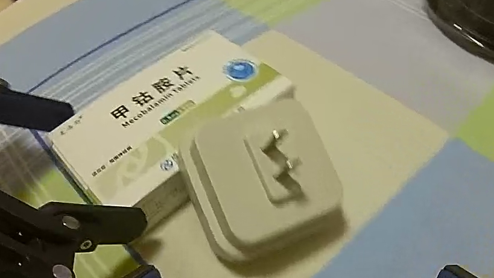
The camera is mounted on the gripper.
Which border of the frame, left or right, lies furthest from the cardboard box seen at <119, 148>?
Right.
For someone facing the lens head-on, which arm, left or right, could reach the cardboard box seen at <119, 148> without crossing their body?
Right.
